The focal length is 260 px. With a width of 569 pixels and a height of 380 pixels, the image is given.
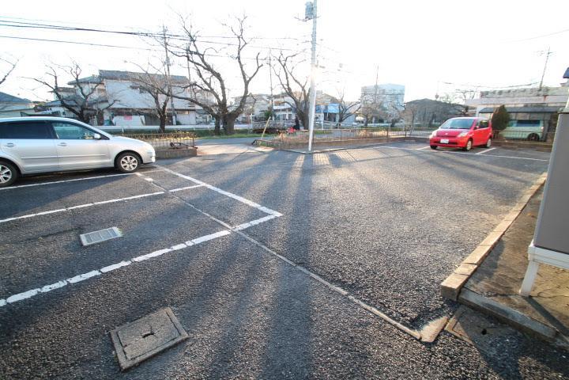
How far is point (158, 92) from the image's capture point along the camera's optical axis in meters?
22.1

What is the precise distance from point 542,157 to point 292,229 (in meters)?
13.2

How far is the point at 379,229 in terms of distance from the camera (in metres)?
3.87

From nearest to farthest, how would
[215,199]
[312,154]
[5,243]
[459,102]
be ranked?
[5,243]
[215,199]
[312,154]
[459,102]

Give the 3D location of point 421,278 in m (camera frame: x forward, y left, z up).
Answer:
(2.69, -1.43, -0.92)

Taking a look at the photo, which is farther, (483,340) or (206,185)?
(206,185)

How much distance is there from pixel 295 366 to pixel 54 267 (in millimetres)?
2894

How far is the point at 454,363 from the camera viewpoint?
1.78m

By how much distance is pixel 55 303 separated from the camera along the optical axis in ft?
7.66

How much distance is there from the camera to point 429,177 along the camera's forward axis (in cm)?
732

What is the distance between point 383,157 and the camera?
1116cm

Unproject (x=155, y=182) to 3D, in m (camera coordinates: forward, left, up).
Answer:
(6.61, 3.32, 0.19)

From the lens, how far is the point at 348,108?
35.1 meters

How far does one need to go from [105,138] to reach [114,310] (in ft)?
21.2

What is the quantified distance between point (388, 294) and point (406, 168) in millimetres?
7254

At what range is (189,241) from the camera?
3.49 meters

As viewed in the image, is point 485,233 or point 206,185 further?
point 206,185

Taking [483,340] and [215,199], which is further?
[215,199]

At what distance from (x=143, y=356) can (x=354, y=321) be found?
1607 mm

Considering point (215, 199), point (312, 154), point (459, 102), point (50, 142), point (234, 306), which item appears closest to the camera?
point (234, 306)

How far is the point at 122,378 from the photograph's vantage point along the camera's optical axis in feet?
5.49

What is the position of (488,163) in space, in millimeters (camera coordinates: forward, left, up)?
(9430, -7486, 970)

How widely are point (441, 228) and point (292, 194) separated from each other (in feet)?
9.40
